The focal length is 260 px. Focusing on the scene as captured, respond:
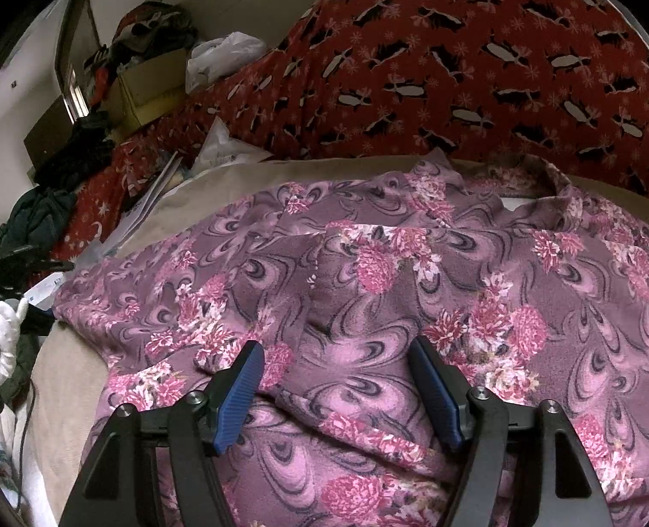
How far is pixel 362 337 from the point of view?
10.9 cm

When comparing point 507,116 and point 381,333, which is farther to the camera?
point 507,116

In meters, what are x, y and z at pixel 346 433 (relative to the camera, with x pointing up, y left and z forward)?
(-0.059, -0.007, 0.079)

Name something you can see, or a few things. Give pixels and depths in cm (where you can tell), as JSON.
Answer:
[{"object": "beige sheet", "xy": [63, 388]}, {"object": "white bag", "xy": [222, 54]}, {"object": "cardboard box", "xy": [144, 92], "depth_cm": 50.8}, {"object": "red penguin-print blanket", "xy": [458, 67], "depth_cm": 20.9}]

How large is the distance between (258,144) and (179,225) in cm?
22.6

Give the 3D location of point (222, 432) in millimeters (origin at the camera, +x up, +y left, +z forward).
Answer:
(-51, 31, 64)

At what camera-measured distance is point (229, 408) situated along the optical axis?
74mm

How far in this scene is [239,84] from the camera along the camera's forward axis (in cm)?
37.1

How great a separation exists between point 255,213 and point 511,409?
0.679ft

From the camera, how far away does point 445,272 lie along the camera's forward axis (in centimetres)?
11.2

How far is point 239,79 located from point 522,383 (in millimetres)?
531

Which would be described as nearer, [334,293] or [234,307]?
[334,293]

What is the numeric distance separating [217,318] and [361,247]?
0.298 ft

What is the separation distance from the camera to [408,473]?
6.6cm

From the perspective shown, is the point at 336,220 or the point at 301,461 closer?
the point at 301,461

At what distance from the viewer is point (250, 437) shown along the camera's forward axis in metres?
0.087

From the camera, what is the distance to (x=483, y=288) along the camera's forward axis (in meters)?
0.101

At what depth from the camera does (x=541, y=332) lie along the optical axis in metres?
0.079
